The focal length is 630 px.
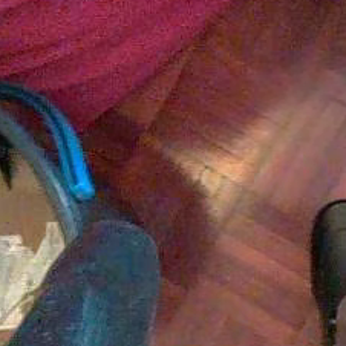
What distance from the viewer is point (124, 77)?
0.572 meters

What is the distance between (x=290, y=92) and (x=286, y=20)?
2.92 inches

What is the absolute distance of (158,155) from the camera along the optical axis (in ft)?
2.177

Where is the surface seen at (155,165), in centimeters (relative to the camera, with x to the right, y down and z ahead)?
(-1.8, -0.7, 66.4)

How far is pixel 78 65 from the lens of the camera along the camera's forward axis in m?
0.498

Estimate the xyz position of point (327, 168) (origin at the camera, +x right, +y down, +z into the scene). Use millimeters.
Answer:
(159, -4, 627)

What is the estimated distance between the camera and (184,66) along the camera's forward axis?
0.659 meters

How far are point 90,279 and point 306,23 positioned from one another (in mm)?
601

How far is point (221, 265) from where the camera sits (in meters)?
0.646

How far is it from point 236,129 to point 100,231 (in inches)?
22.12

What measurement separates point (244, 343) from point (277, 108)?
251 mm

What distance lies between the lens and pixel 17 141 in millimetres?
386

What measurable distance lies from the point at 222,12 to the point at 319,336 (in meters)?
0.353

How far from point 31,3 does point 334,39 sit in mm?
334

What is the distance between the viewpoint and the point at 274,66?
0.640 metres

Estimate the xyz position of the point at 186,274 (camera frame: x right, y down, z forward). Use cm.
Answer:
(1.3, 10.9, 65.4)

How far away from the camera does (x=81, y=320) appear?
0.069 meters

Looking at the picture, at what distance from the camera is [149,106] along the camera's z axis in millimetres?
668
